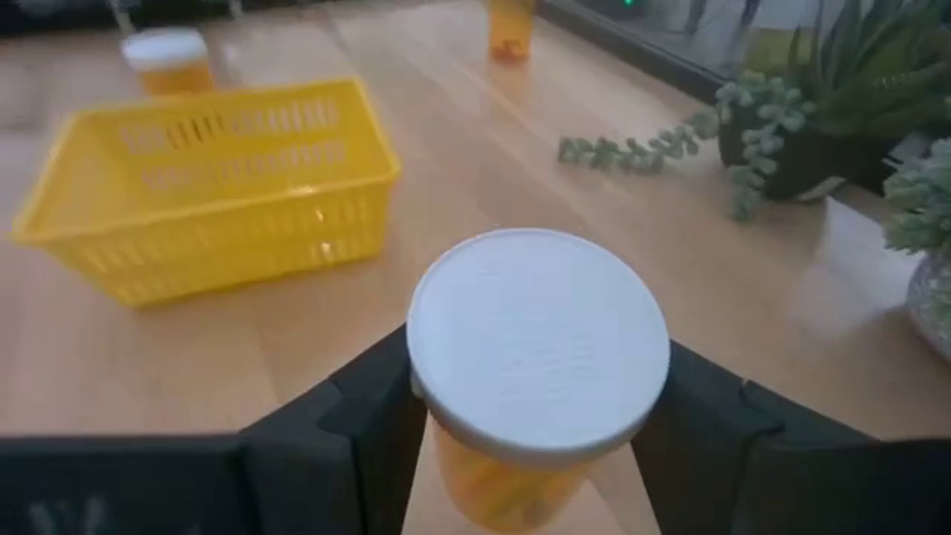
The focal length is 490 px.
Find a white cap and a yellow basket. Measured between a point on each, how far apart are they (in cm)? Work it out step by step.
White cap: pixel (537, 329), depth ~ 8.5 cm
Yellow basket: pixel (216, 190), depth ~ 29.0 cm
Gap across the image ~ 17.6 cm
Depth gap = 29.0 - 8.5 = 20.5 cm
Distance = sqrt(gap across the image**2 + depth gap**2) = sqrt(17.6**2 + 20.5**2) = 27.0 cm
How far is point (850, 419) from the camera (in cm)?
20.4
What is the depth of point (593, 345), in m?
0.08
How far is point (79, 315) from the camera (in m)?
0.23
